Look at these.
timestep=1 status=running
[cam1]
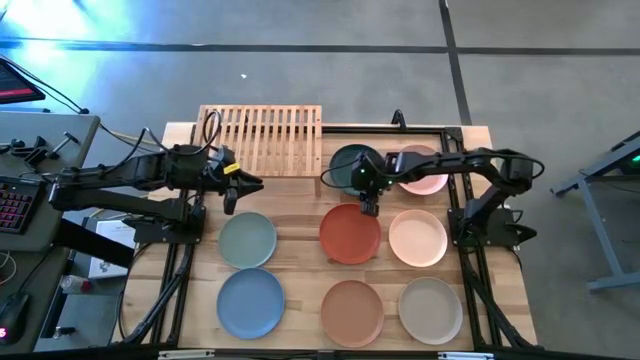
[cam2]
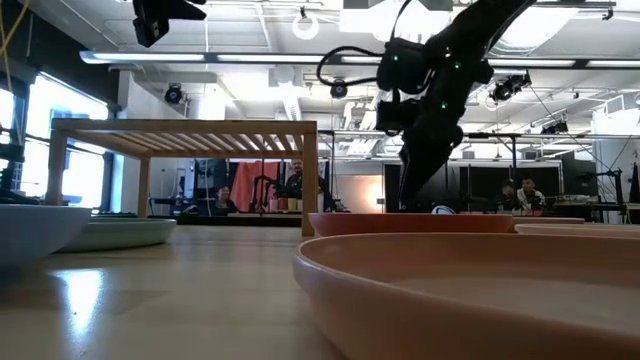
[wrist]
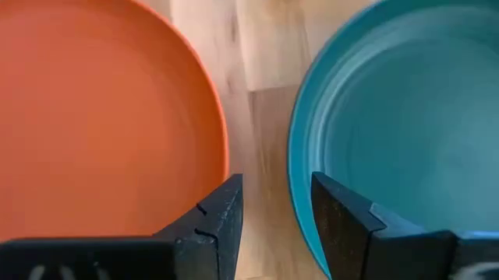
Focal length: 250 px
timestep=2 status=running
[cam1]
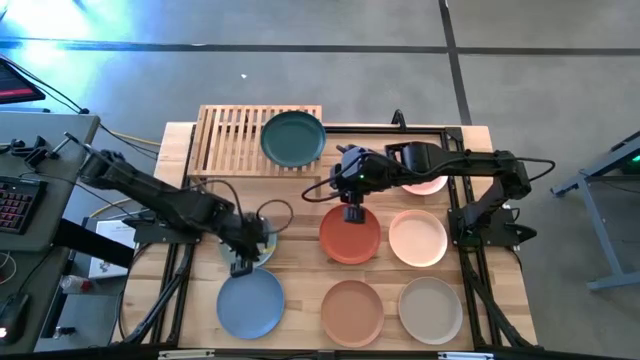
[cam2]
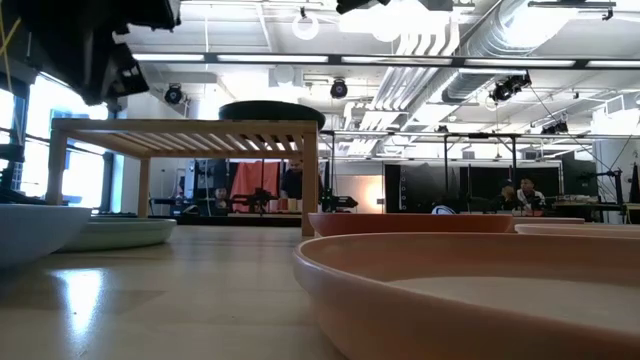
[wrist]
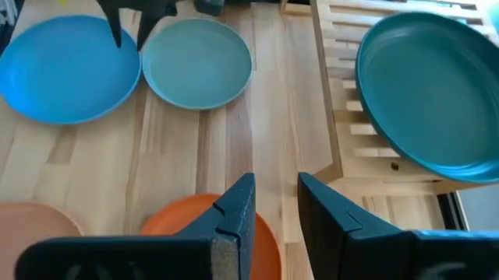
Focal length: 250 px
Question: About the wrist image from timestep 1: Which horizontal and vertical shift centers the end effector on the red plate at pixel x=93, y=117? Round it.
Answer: Left 4 inches / up 1 inch

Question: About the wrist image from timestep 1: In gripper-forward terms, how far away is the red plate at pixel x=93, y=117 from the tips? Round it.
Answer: Around 2 inches

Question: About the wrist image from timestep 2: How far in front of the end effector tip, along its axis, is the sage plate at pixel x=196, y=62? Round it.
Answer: Around 15 inches

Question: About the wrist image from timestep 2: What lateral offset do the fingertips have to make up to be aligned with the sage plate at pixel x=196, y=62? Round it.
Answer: Left 5 inches

